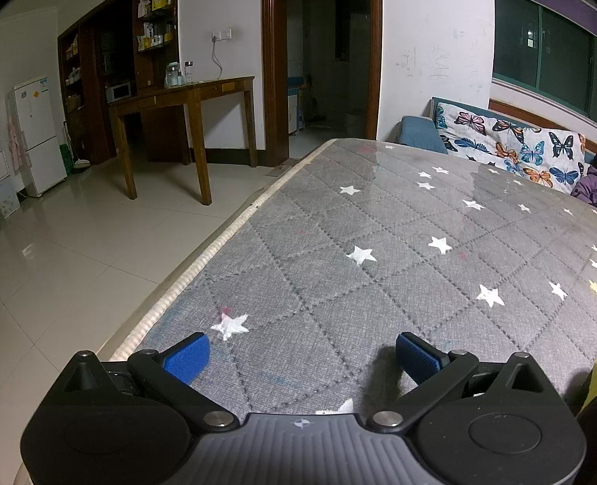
estimated depth of the spot at pixel column 209, row 129 ... 2.30 m
the spot at pixel column 387, row 199 depth (from camera) ... 0.30 m
the spot at pixel column 264, row 302 distance to camera ... 0.18 m
the spot at pixel column 387, row 199–the spot at pixel column 423, row 365 distance ... 0.23 m
true distance the spot at pixel column 224, row 45 to the spot at pixel column 209, row 129 ... 0.76 m
camera-nearest of the spot at pixel column 302, row 63 and the spot at pixel column 224, row 45 ... The spot at pixel column 224, row 45
z offset the spot at pixel column 119, row 126 from the spot at pixel column 423, row 365 ... 1.52 m
